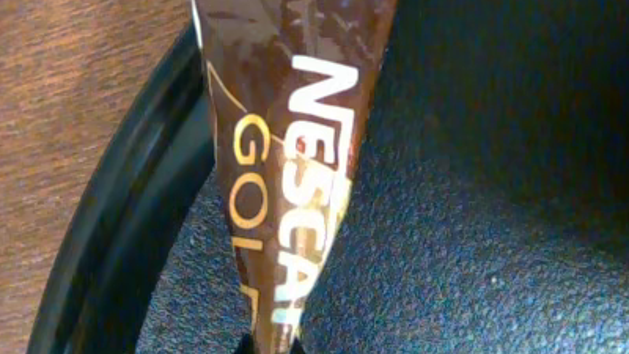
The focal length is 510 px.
1. Could you check if the spot at [628, 177] is closer to the camera than 10 inches? Yes or no?
yes
2. depth from camera for the spot at [161, 329]
I need it in inches. Just the number.
4.6
3. how about the spot at [156, 82], is it farther than 6.7 inches from the camera
Yes or no?
no
4. How far away from the viewer does the spot at [478, 77] sit in inches? Just the number.
4.5
5. Give me the range from the camera to the spot at [529, 82]. I need it in inches. Just the number.
4.5
